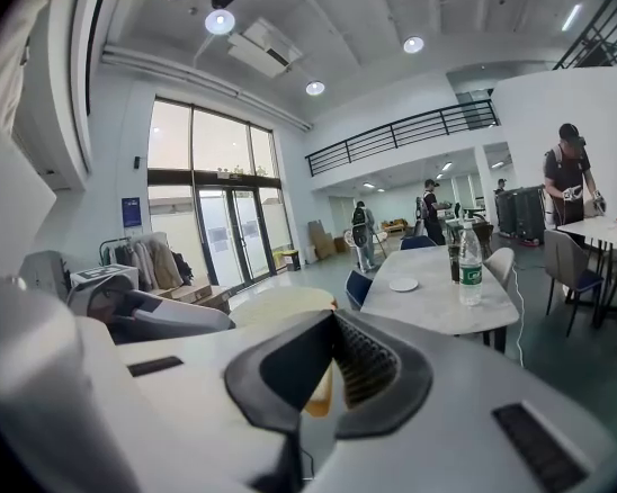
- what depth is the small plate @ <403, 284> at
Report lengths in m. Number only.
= 0.86
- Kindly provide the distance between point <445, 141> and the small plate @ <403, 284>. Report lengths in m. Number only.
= 4.53
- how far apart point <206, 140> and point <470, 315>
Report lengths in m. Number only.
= 4.88
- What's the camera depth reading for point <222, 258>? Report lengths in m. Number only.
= 3.60
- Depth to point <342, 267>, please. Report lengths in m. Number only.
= 4.22
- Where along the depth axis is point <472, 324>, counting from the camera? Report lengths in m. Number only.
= 0.41
